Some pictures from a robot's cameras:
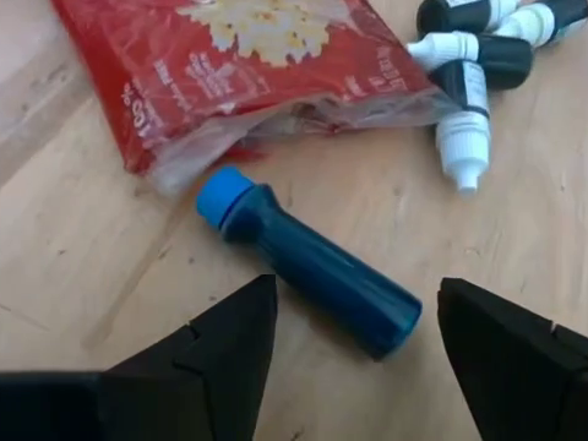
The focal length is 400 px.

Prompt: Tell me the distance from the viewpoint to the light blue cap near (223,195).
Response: 10.2 centimetres

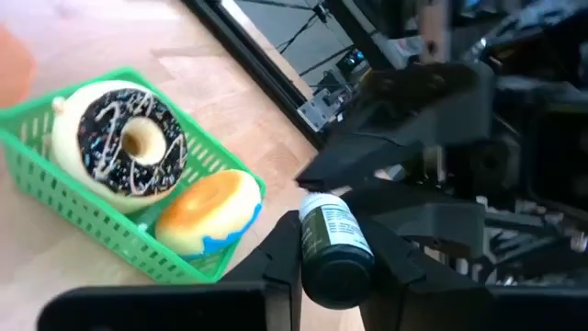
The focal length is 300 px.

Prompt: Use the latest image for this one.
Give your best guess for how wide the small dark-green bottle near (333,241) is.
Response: 1.8 centimetres

